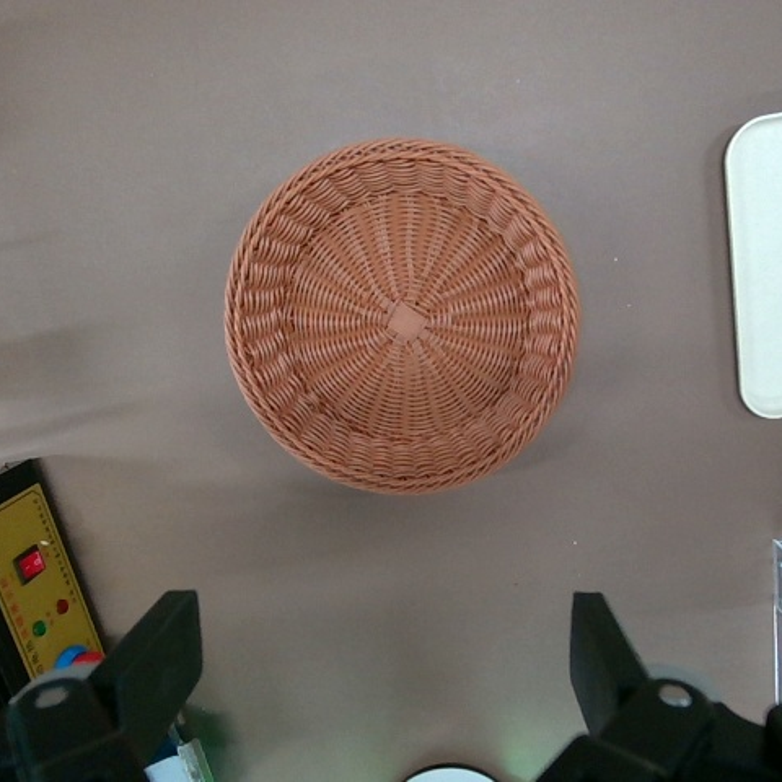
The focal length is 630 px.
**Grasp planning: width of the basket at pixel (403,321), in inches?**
11.4

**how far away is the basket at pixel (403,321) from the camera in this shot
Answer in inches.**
22.1

